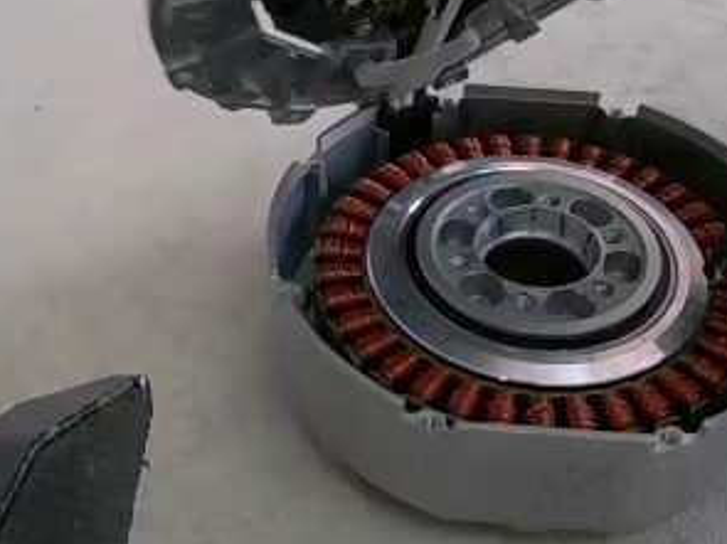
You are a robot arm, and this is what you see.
What's the camera depth reading for pixel (33, 289) (inches)?
Around 6.4in
Is the separation between pixel (289, 518) and the camera under 4in? (Y/N)
N
In this image, which is closer: pixel (617, 422) or pixel (351, 235)?
Pixel (617, 422)
What's the distance to pixel (346, 212) from the camera position (inches)?
Around 5.9in
Does the gap between the lens and pixel (420, 244) exceed 10in? (Y/N)
N
Tell me the distance from the viewpoint to pixel (622, 65). In inches, please.
Around 9.1in
